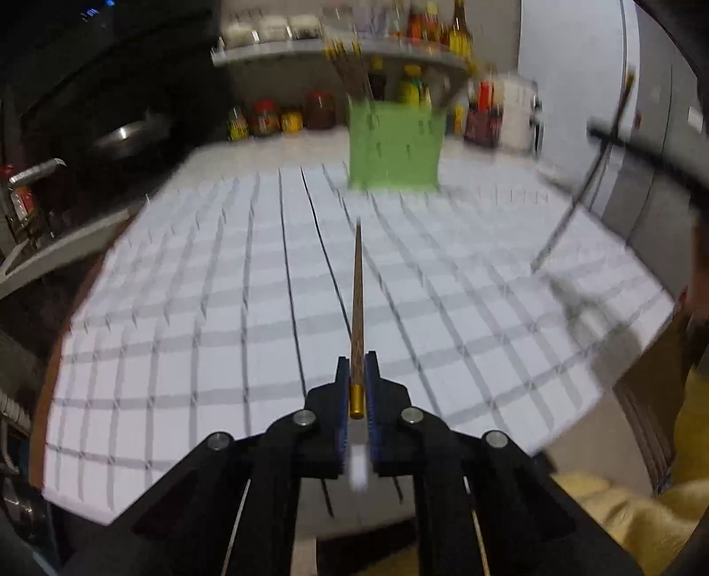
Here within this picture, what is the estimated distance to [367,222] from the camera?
1.027ft

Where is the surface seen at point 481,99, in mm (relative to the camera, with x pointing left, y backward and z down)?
(-376, -578, -586)

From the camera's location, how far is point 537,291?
236 millimetres

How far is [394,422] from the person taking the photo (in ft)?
0.257

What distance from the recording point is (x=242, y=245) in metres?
0.275

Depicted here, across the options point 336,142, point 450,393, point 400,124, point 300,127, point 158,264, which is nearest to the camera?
point 450,393

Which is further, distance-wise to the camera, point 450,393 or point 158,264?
point 158,264

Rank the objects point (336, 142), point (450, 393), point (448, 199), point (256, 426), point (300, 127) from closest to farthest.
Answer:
point (256, 426) → point (450, 393) → point (448, 199) → point (336, 142) → point (300, 127)

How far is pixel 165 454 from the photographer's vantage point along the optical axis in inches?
4.77

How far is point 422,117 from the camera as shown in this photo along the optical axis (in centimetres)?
30.6

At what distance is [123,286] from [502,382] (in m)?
0.379

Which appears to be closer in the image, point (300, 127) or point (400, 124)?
point (400, 124)

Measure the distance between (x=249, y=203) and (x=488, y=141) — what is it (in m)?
0.718

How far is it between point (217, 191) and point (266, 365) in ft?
1.168

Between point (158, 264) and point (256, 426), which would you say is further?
point (158, 264)

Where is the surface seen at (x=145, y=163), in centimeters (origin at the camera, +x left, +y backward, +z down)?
(52.7, -47.4, -34.1)

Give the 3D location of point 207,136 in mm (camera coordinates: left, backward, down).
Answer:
(469, -666, -517)

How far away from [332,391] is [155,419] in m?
0.145

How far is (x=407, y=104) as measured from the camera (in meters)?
0.689

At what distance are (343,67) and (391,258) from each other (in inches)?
9.45

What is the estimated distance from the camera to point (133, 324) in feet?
0.622

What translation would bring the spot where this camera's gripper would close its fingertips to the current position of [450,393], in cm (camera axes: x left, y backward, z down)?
(-6.5, -3.5, 2.9)

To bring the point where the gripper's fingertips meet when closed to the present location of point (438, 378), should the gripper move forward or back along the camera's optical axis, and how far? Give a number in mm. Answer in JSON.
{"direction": "forward", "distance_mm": 44}

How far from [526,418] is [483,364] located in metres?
0.053

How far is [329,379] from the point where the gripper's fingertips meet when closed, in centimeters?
4.9

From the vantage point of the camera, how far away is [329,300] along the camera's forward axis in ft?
0.726

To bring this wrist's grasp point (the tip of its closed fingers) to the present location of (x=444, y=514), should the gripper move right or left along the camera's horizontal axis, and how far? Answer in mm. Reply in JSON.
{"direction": "right", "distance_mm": 20}
